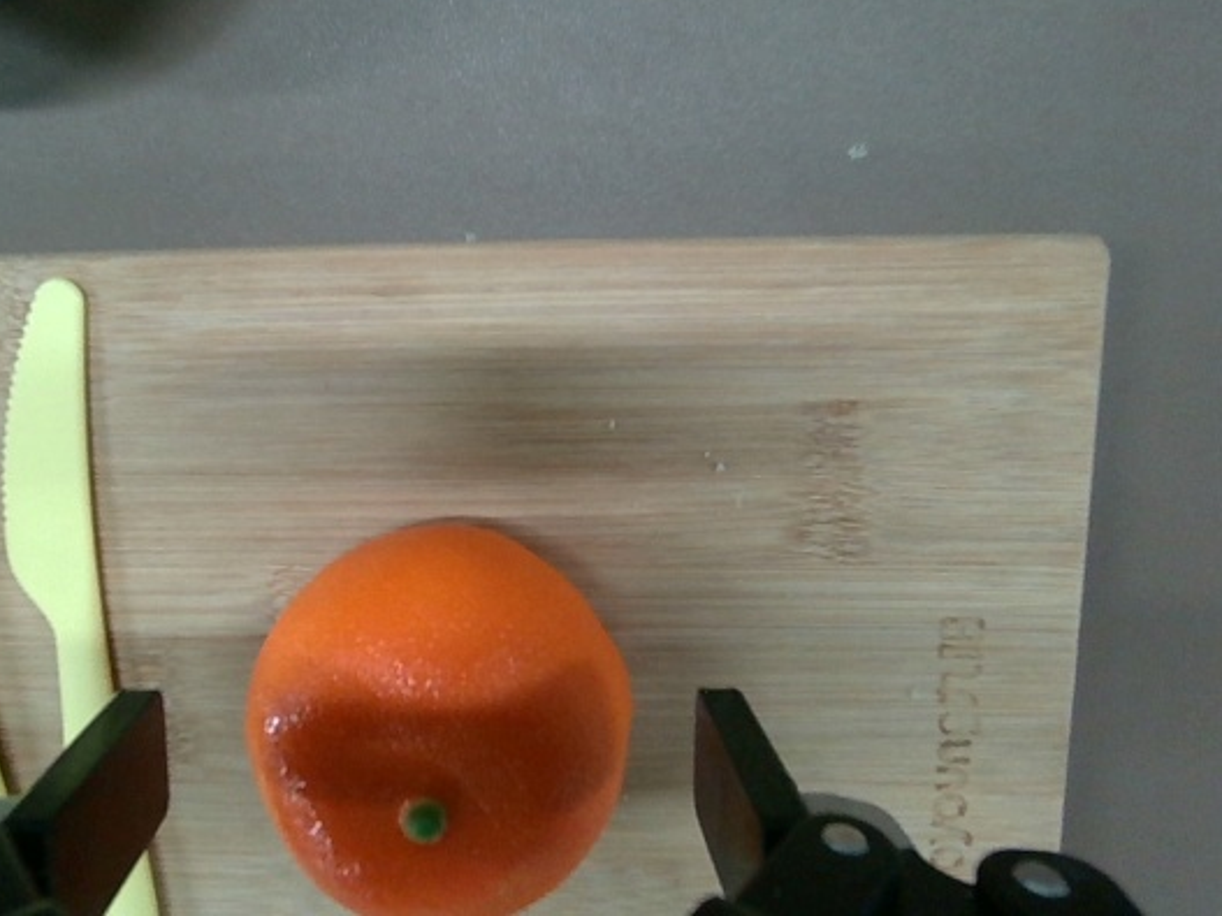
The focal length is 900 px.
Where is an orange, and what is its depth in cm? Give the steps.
Position in the image: (439, 717)
Endpoints: (246, 718), (629, 718)
Size in pixels = 629 - 246 = 383 px
Real size ~ 7.3 cm
Distance = focal length * real size / size in pixels = 900 * 7.3 / 383 = 17.2 cm
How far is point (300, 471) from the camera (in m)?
0.205
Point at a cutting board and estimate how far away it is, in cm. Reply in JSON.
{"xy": [798, 458], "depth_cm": 19.7}
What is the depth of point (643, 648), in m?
0.206
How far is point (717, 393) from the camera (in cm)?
19.7
